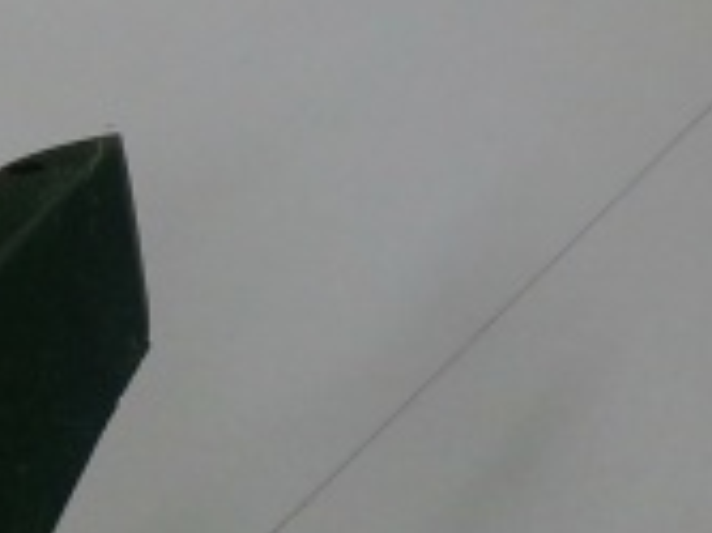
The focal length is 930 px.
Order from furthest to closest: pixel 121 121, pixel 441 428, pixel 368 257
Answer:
pixel 121 121 → pixel 368 257 → pixel 441 428

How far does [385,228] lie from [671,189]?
0.075 m

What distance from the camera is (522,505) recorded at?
0.188 m

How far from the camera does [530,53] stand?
0.843ft

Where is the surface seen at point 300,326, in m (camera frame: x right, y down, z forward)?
(-0.012, 0.013, 0.212)

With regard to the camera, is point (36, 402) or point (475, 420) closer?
point (36, 402)

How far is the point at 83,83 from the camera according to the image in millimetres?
252

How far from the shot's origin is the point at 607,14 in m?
0.265

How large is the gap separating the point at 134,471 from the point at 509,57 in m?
0.147

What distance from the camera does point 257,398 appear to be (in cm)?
20.2

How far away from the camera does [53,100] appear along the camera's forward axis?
24.9 centimetres

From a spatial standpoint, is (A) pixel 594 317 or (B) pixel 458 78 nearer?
(A) pixel 594 317

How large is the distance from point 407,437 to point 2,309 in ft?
0.425

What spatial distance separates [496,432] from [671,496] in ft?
0.128

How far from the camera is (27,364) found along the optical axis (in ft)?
0.268

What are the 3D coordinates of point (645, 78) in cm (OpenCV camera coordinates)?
(8.1, -5.2, 25.2)

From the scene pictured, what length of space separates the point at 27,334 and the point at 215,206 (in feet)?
0.490

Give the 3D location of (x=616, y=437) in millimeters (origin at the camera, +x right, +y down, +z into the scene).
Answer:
(57, 37, 196)

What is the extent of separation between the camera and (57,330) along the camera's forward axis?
86 mm

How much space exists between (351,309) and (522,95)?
81 mm

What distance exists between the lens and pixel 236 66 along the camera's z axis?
0.835ft

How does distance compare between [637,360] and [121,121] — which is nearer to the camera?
[637,360]

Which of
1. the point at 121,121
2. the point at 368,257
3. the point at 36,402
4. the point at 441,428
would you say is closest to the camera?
the point at 36,402
